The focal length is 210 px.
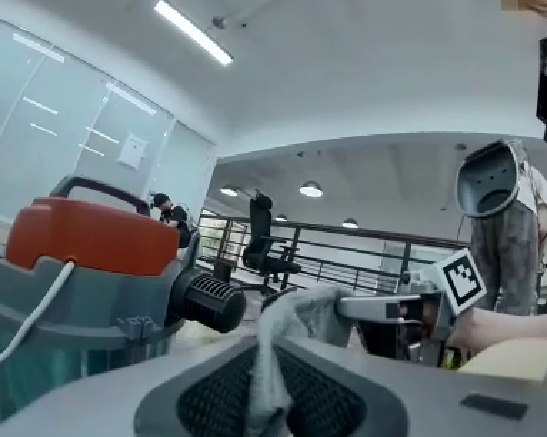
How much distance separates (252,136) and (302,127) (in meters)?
1.080

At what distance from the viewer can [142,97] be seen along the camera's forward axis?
2966 millimetres

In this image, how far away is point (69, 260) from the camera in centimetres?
15.4

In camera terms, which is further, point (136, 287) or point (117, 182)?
point (117, 182)

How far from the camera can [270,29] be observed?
2.872 meters

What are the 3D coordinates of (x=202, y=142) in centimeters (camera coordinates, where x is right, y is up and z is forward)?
(-139.2, 151.7, 400.6)

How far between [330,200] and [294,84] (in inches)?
189.49

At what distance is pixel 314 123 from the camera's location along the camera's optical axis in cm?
310.3

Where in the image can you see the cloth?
(269, 383)

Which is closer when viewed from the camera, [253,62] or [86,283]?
[86,283]

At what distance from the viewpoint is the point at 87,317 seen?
155mm

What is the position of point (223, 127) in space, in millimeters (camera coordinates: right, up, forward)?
(-1045, 1935, 4332)

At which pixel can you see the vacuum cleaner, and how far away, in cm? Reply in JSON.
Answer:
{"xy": [70, 289], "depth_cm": 14.8}

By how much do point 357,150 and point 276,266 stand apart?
13.736 feet

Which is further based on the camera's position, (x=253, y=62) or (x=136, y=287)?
(x=253, y=62)

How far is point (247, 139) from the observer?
393.3 centimetres

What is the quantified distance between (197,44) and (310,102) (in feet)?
7.264

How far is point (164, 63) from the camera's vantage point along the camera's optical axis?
124.40 inches

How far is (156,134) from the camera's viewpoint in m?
3.259
